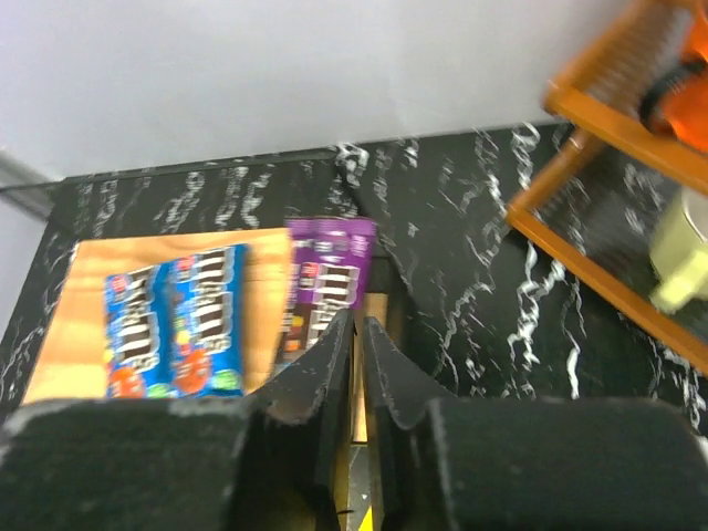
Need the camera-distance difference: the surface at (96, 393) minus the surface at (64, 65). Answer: -0.144 metres.
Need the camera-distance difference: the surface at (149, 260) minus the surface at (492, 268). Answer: -0.084 metres.
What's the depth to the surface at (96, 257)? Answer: 0.392 metres.
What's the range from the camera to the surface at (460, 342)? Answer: 0.437 metres.
